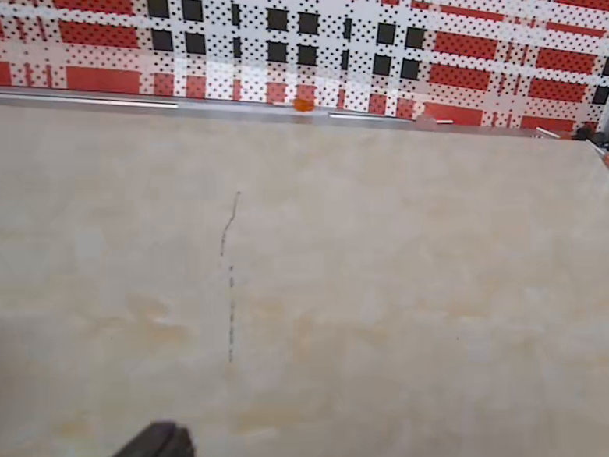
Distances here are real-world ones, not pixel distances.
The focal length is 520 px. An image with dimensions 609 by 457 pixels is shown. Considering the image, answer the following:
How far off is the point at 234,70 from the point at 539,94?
0.340 metres

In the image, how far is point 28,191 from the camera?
0.449 m

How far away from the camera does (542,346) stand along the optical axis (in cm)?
35.1

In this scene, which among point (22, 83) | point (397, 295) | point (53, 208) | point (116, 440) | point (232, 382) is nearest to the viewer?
point (116, 440)

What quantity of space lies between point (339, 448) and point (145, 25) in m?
0.425

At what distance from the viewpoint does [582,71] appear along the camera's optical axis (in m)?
0.528

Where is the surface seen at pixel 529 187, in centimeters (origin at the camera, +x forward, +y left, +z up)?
(47.2, -21.7, 3.5)

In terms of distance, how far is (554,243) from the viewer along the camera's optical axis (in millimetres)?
421

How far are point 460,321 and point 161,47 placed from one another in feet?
1.310

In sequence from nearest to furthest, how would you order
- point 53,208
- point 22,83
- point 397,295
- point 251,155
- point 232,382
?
point 232,382
point 397,295
point 53,208
point 251,155
point 22,83

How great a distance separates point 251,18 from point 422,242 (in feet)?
0.928

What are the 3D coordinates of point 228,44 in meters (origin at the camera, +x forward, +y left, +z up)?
(0.561, 0.075, 0.179)

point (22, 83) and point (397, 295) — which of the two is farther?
point (22, 83)

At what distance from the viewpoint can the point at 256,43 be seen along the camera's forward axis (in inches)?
21.97

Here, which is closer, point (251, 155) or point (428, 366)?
point (428, 366)

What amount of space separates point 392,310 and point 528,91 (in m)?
0.326

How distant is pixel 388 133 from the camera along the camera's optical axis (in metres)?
0.528

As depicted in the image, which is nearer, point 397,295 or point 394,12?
point 397,295

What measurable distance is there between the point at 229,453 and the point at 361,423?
7.1 centimetres

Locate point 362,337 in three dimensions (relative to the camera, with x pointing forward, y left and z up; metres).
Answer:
(0.359, -0.042, -0.066)

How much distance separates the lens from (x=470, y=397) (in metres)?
0.328

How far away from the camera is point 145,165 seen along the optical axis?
0.475 metres

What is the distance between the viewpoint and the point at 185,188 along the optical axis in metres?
0.458
